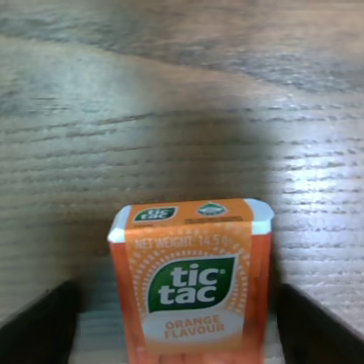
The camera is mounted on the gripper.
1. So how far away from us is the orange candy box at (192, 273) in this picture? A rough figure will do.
About 79 mm.
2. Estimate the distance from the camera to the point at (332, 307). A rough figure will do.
About 102 mm.
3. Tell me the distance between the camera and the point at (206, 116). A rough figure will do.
About 83 mm.
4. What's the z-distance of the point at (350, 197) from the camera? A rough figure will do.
About 91 mm.
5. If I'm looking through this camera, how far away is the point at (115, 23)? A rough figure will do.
About 75 mm.
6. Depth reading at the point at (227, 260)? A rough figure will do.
About 78 mm.
